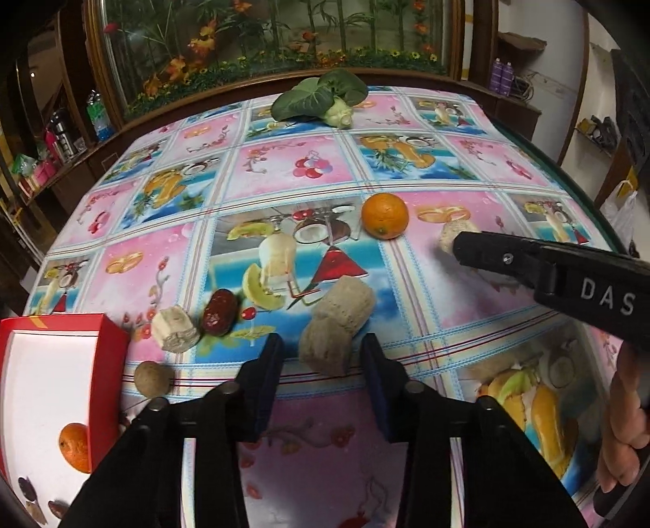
From the viewpoint of this photo, the red date at (219, 312) is 128 mm away.
From the lens, the brown round fruit at (152, 379) is about 102 mm away.
Seen from the camera, the leafy greens at (320, 99) lies at a depth of 279 mm.
